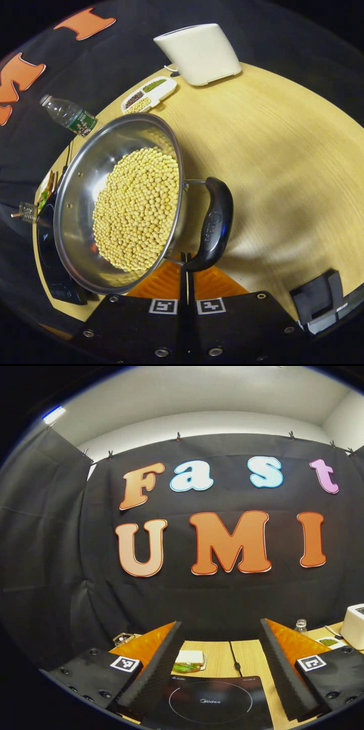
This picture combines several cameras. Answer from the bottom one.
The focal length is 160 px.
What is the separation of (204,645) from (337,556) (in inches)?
29.99

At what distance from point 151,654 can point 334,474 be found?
1.083m

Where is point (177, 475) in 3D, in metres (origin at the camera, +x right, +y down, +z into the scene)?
(-0.042, -0.411, 0.740)

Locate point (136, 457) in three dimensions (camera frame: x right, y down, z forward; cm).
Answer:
(-33.9, -66.7, 87.4)

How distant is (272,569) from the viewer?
558mm

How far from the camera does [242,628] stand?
581 mm

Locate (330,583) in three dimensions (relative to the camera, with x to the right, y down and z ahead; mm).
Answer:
(637, 182, 456)

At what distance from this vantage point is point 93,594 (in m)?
0.765

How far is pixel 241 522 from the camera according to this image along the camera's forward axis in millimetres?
611

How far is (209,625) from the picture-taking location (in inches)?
24.73

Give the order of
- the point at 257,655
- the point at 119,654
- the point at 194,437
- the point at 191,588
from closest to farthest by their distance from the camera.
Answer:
the point at 119,654, the point at 257,655, the point at 191,588, the point at 194,437

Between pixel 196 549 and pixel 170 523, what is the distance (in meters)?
0.181

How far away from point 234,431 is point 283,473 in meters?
0.518

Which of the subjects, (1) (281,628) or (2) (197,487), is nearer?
(1) (281,628)

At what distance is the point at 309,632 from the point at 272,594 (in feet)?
1.002

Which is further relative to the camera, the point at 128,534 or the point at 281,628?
the point at 128,534

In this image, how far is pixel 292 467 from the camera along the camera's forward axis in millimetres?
568

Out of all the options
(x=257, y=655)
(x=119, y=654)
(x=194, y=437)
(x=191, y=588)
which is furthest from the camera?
(x=194, y=437)

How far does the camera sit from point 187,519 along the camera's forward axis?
0.682 metres

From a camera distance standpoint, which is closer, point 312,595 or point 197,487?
point 312,595

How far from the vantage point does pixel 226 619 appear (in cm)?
60.7

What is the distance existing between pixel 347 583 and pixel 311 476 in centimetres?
64.3

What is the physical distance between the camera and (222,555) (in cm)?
61.9
